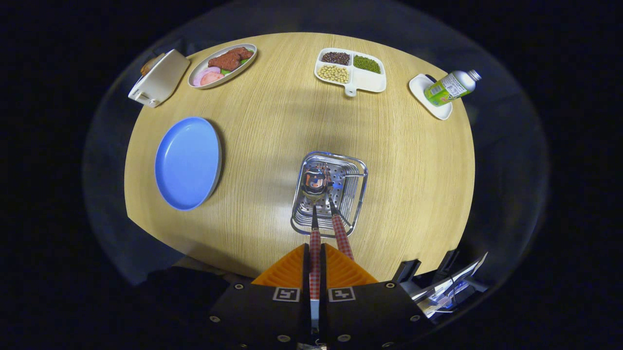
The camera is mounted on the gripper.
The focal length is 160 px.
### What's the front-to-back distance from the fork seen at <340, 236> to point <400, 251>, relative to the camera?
137 millimetres

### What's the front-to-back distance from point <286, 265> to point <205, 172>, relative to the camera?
153 millimetres

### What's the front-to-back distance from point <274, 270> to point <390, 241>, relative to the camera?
184 millimetres

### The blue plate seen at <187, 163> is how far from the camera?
250 millimetres

